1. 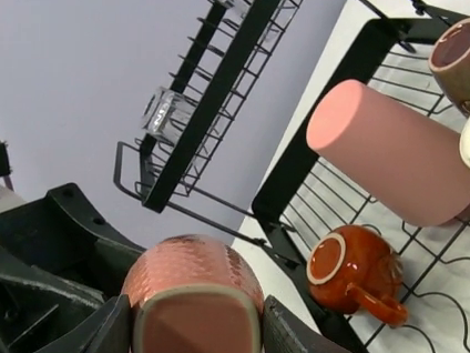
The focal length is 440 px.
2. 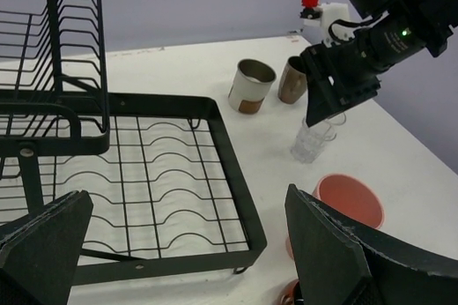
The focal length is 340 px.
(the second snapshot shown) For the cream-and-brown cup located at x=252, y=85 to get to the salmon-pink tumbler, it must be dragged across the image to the right.
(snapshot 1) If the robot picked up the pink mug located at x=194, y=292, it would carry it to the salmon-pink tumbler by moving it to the right in the frame.
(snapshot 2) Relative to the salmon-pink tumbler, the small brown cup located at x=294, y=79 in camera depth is farther.
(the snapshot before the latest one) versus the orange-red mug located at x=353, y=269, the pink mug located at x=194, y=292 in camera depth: closer
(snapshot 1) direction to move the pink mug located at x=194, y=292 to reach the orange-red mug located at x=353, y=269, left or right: right
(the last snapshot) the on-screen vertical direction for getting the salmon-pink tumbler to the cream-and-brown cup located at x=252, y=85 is up
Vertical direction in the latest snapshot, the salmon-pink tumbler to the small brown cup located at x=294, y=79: up.
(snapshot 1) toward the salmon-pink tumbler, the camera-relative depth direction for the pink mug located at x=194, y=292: farther
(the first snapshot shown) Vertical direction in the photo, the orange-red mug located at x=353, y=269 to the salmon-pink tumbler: up.
